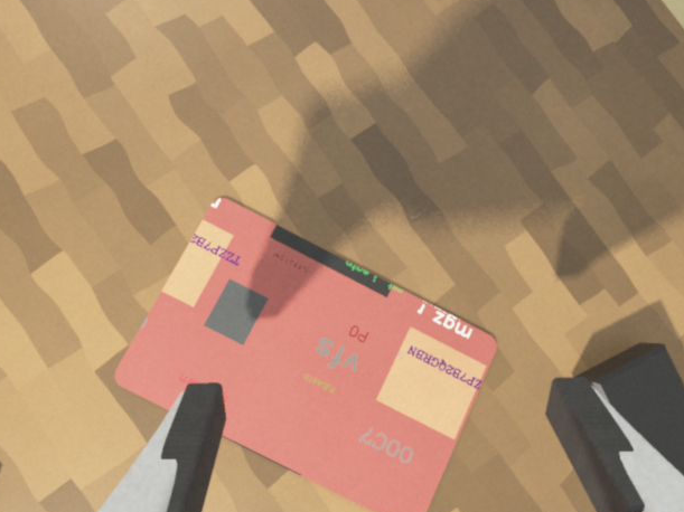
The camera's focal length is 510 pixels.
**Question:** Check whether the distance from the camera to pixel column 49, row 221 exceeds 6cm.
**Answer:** Yep.

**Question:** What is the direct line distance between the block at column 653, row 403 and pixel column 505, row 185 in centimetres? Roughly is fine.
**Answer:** 7cm.

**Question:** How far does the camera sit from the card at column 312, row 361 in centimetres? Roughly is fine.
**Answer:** 13cm.

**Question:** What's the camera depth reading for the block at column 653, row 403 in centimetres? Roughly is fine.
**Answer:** 13cm.

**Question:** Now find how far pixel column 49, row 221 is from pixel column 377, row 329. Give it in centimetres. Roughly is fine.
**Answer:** 9cm.

